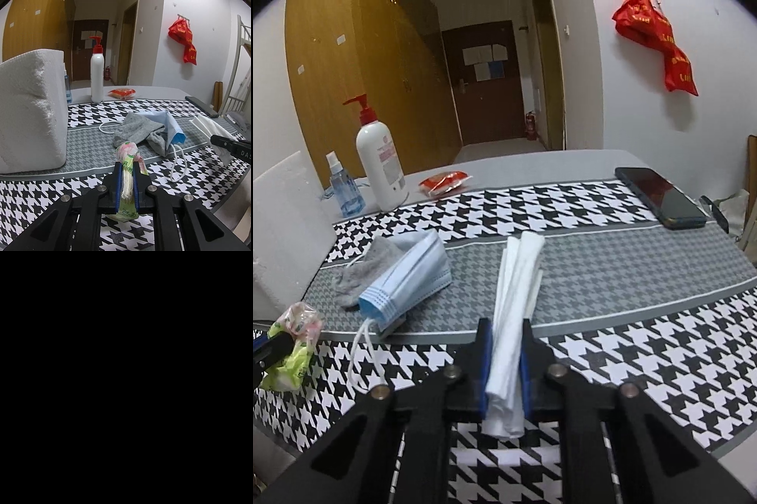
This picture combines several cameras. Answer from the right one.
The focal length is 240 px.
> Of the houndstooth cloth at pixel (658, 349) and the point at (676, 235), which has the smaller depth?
That's the houndstooth cloth at pixel (658, 349).
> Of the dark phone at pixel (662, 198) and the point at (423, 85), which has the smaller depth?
That's the dark phone at pixel (662, 198).
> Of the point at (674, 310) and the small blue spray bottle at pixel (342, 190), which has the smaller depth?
That's the point at (674, 310).
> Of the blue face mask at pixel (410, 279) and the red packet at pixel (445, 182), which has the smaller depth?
That's the blue face mask.
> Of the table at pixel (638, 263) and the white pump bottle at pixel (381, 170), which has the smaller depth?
That's the table.
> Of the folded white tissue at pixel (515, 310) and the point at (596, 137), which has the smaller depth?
That's the folded white tissue at pixel (515, 310).
